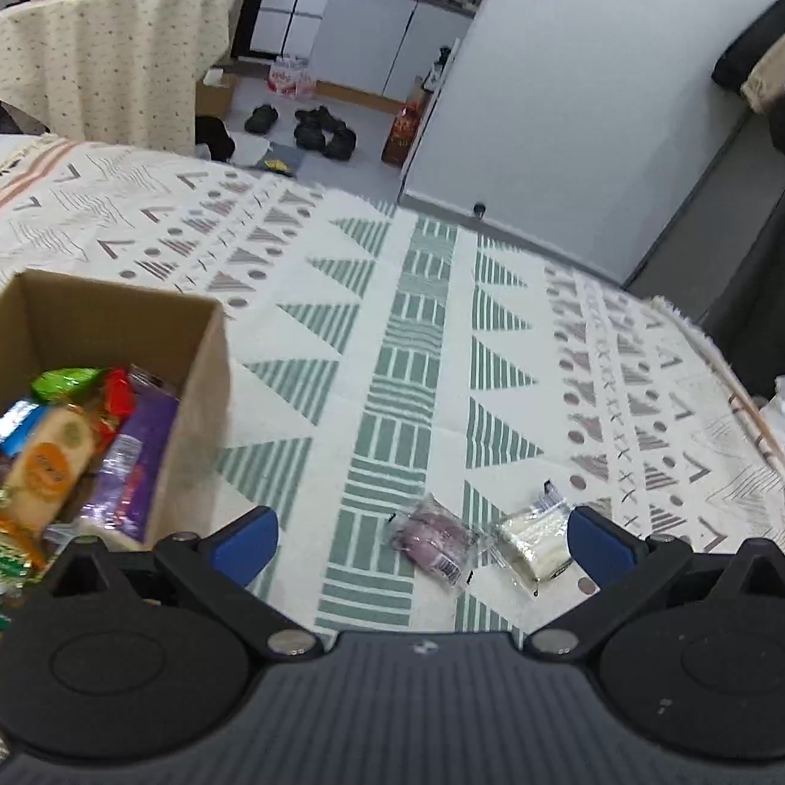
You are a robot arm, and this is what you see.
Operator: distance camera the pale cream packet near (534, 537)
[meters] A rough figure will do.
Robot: ~0.28 meters.
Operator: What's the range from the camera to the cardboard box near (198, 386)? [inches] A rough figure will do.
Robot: ~7 inches.
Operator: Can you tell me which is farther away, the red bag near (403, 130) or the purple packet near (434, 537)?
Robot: The red bag.
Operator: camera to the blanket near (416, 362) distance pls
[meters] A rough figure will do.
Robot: ~0.38 meters.
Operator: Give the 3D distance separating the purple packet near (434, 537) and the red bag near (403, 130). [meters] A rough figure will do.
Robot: ~1.71 meters.
